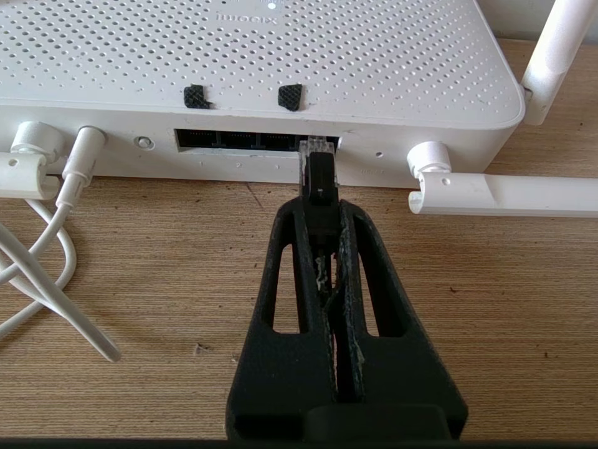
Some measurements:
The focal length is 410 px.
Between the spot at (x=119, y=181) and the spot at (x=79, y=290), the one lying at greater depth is the spot at (x=119, y=181).
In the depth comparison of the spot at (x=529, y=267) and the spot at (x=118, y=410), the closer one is the spot at (x=118, y=410).
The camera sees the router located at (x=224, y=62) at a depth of 5.6 inches.
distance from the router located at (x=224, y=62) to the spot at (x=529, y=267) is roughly 5.2 inches
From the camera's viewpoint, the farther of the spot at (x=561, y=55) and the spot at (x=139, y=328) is the spot at (x=561, y=55).
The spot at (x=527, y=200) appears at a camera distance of 5.4 inches.
